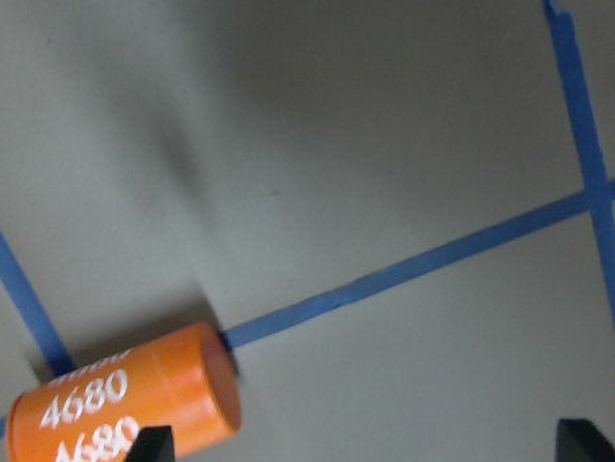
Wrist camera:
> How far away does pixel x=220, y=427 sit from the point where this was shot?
Looks like 238 mm.
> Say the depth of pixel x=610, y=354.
Close to 296 mm.
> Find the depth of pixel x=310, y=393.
About 289 mm from the camera.
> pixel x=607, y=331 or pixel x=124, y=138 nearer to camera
Closer: pixel x=124, y=138
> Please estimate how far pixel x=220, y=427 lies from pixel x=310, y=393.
~61 mm
